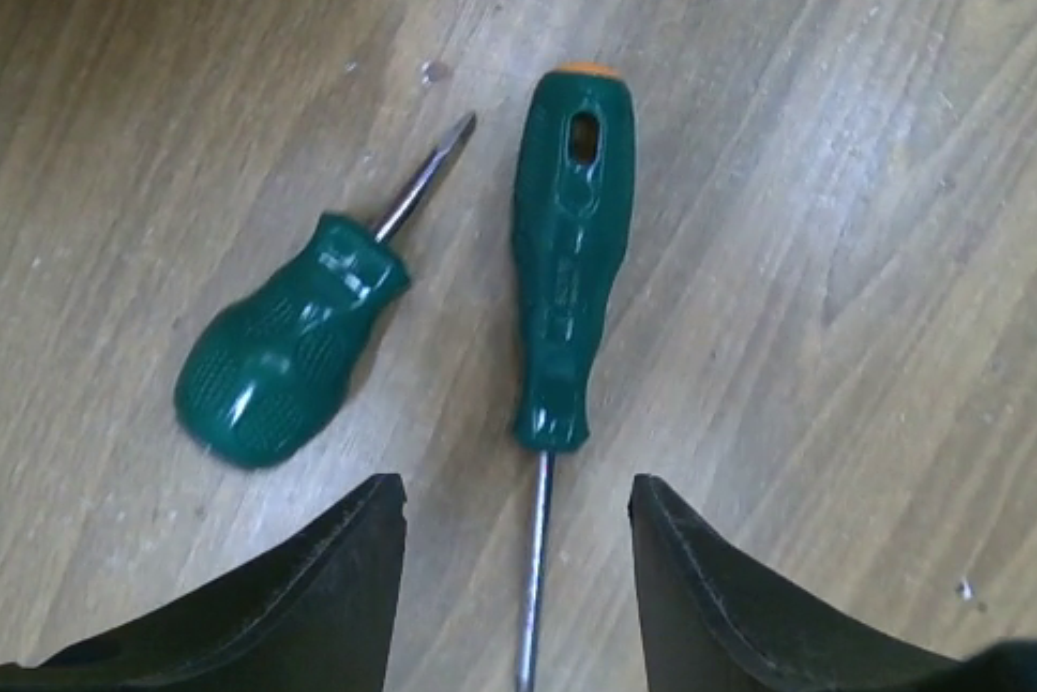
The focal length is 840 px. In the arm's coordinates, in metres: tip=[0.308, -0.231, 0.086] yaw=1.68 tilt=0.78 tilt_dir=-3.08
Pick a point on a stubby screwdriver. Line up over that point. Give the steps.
Stubby screwdriver: at (288, 348)
Going straight down, the gripper lands at: (512, 439)
Gap right in the picture ≈ -0.048 m
Gap up in the picture ≈ 0.024 m
Picture right, in the arm's axes = (cos(yaw), sin(yaw)) = (cos(1.68), sin(1.68)) = (-0.109, 0.994)
Picture up, in the arm's axes = (-sin(yaw), cos(yaw)) = (-0.994, -0.109)
Move = gap right × picture right + gap up × picture up = -0.048 × (-0.109, 0.994) + 0.024 × (-0.994, -0.109) = (-0.019, -0.050) m
Target = tip + move = (0.308, -0.231) + (-0.019, -0.050) = (0.289, -0.281) m
Distance to move = √((-0.019)² + (-0.050)²) = 0.053 m
Lined up already (within 0.02 m)? 0.053 ≥ 0.02, so no
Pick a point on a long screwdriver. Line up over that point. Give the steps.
Long screwdriver: at (566, 273)
Going straight down, the gripper lands at: (512, 439)
Gap right in the picture ≈ 0.013 m
Gap up in the picture ≈ 0.041 m
Picture right, in the arm's axes = (cos(yaw), sin(yaw)) = (cos(1.68), sin(1.68)) = (-0.109, 0.994)
Picture up, in the arm's axes = (-sin(yaw), cos(yaw)) = (-0.994, -0.109)
Move = gap right × picture right + gap up × picture up = 0.013 × (-0.109, 0.994) + 0.041 × (-0.994, -0.109) = (-0.042, 0.008) m
Target = tip + move = (0.308, -0.231) + (-0.042, 0.008) = (0.266, -0.223) m
Distance to move = √((-0.042)² + 0.008²) = 0.043 m
Lined up already (within 0.02 m)? 0.043 ≥ 0.02, so no
